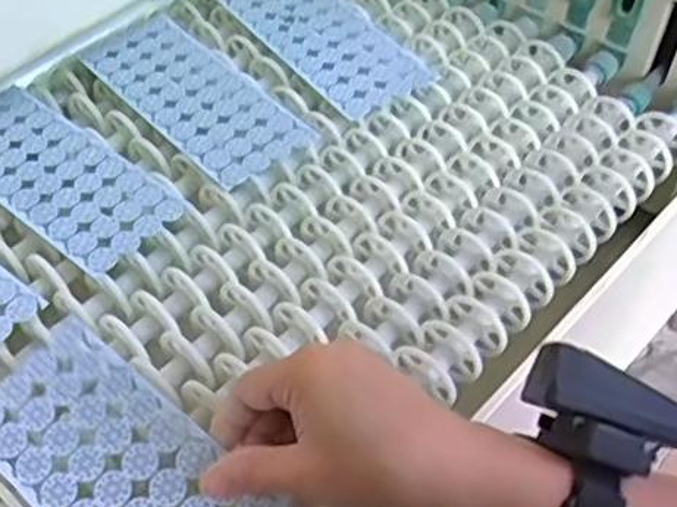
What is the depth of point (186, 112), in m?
0.598
